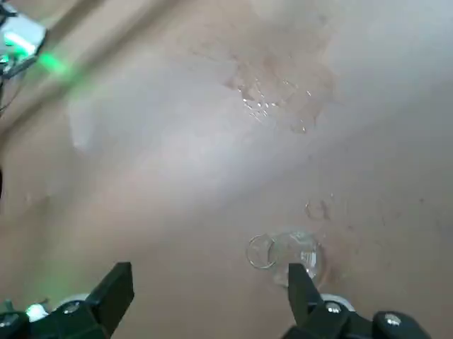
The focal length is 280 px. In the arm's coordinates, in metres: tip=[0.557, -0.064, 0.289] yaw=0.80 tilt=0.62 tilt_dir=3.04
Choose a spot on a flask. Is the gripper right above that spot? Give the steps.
Flask: at (289, 254)
Spot straight below the gripper: (302, 269)
Error right in the picture: about -0.017 m
Error up in the picture: about 0.021 m
Picture right, in the arm's axes = (cos(yaw), sin(yaw)) = (cos(0.80), sin(0.80)) = (0.697, 0.717)
Picture up, in the arm's axes = (-sin(yaw), cos(yaw)) = (-0.717, 0.697)
Move = error right * picture right + error up * picture up = -0.017 * (0.697, 0.717) + 0.021 * (-0.717, 0.697) = (-0.027, 0.002) m
New position = tip + move = (0.557, -0.064) + (-0.027, 0.002) = (0.530, -0.062) m
Distance to move = sqrt((-0.027)^2 + 0.002^2) = 0.027 m
Lined up (within 0.02 m)? 0.027 >= 0.02, so no
